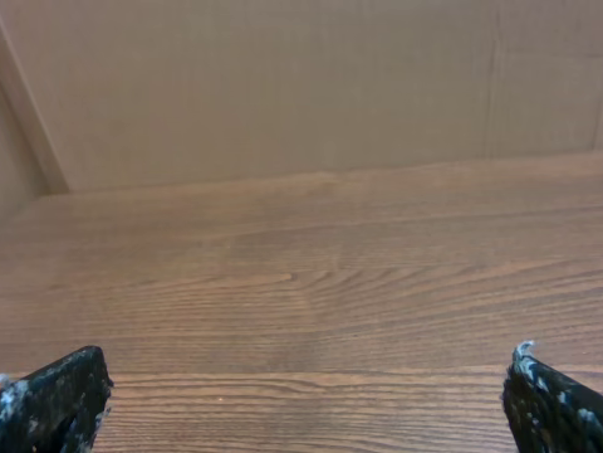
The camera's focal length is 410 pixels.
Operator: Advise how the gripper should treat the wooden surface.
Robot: Keep the fingertips just clear of the wood so they don't scrape or press into it.
Operator: How far does the spot at [450, 363] lie from the point of view of this shot?
Robot: Approximately 29.0 cm.
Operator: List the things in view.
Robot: Wooden surface, tan panels, two dark gripper fingertips
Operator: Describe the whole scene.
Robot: A bare wooden surface with visible grain fills most of the view, with plain tan panels standing along its back and left side. Two dark gripper fingertips with pale, worn-looking patches poke in at the lower left and lower right corners. Nothing is resting on the surface apart from a tiny pale speck.
